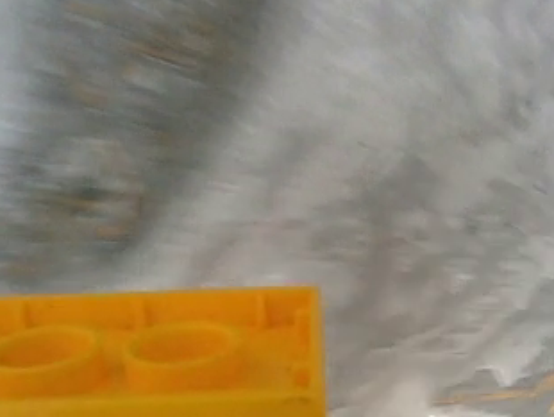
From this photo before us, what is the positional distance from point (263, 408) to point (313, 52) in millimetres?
85

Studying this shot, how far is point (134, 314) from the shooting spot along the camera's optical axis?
0.291 feet

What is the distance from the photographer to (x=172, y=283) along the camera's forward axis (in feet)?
0.470

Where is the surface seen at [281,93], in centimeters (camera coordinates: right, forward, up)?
(0.1, 13.4, 2.1)

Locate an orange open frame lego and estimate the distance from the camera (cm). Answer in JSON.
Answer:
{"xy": [43, 387], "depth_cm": 6.9}

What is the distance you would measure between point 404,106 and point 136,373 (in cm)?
7.7

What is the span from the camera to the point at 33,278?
0.152 metres

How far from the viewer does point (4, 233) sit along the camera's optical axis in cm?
15.3

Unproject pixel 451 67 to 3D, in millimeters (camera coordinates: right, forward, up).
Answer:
(31, 125, 25)

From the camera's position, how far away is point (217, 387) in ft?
0.231

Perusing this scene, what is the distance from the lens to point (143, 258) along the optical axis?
0.144 m

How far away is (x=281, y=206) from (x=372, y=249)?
19mm

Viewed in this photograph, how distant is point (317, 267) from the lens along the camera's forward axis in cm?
13.5

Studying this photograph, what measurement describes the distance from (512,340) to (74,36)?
0.340 feet

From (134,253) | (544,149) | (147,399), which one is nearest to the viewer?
(147,399)

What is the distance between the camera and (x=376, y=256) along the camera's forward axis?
0.431 ft

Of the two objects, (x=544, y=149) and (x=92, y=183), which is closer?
(x=544, y=149)

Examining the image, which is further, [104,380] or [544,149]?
[544,149]
